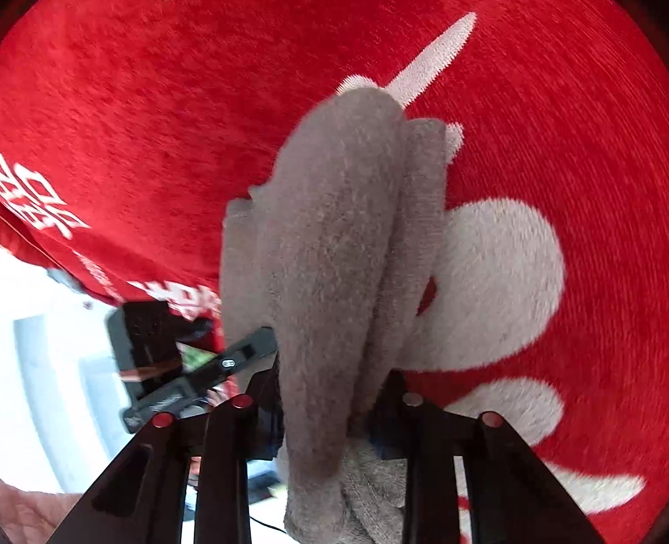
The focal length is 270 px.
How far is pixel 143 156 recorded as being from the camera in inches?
6.15

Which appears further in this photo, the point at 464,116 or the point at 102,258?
the point at 102,258

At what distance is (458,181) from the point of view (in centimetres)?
9.3

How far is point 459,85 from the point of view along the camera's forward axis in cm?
8.4

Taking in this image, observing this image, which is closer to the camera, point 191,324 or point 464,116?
point 464,116

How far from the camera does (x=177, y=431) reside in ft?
0.22

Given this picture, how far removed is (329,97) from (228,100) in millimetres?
63

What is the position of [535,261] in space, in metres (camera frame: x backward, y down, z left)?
(-0.072, -0.004, -0.067)

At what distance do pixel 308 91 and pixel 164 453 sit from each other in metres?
0.19

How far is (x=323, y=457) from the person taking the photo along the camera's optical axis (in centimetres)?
7.8

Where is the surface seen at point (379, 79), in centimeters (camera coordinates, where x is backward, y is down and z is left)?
(-12.1, -10.7, -2.6)

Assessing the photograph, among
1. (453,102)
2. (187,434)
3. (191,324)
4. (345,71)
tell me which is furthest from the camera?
(191,324)

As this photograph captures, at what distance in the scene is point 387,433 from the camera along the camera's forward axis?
73 mm

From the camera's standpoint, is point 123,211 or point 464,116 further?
point 123,211

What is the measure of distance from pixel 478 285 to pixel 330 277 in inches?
2.22

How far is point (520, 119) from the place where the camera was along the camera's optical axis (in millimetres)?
67

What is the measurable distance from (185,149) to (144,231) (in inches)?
7.32

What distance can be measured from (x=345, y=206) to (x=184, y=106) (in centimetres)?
13.4

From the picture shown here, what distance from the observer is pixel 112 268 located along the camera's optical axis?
0.46 m

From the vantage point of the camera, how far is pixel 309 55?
11.2 centimetres

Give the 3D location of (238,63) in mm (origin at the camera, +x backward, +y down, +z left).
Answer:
(-107, -114, 50)

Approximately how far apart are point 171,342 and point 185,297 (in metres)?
0.56

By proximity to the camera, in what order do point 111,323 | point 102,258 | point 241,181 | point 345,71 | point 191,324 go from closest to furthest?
point 345,71 < point 111,323 < point 241,181 < point 102,258 < point 191,324
